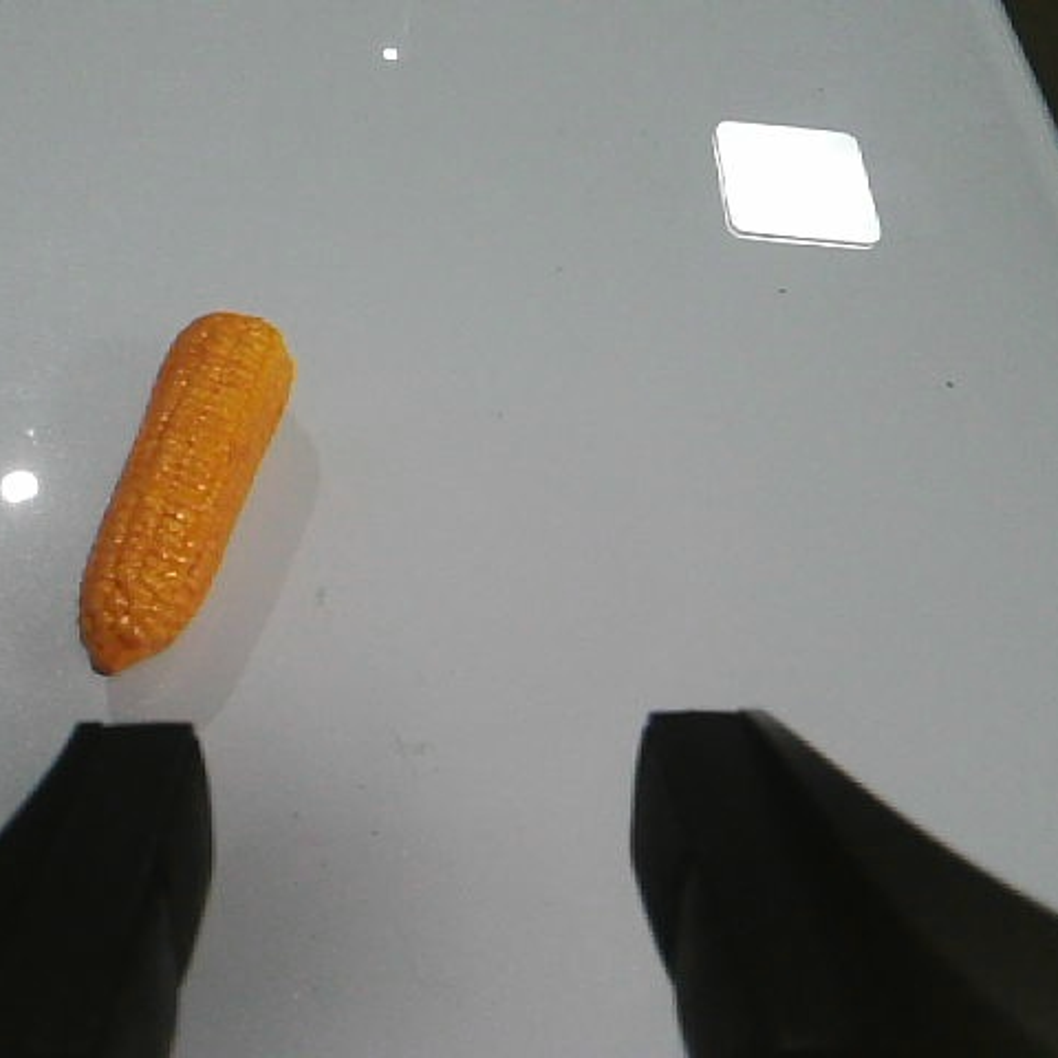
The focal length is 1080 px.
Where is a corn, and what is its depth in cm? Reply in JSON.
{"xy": [223, 375], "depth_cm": 36.2}
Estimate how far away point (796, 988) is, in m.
0.08
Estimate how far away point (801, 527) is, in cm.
41.2
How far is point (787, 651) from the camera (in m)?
0.39
